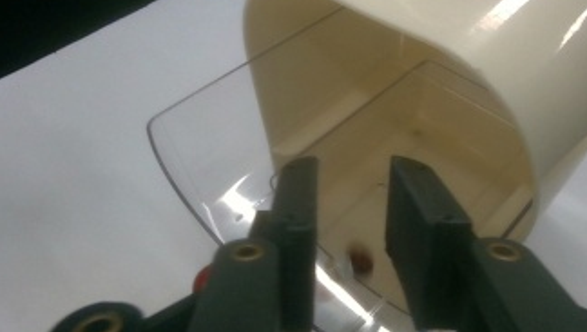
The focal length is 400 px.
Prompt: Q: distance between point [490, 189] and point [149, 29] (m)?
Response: 0.426

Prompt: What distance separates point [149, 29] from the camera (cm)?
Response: 49.2

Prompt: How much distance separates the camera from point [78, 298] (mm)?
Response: 289

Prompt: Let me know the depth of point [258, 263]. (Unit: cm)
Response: 6.9

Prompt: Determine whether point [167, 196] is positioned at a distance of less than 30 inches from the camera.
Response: yes

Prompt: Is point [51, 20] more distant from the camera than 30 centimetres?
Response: yes

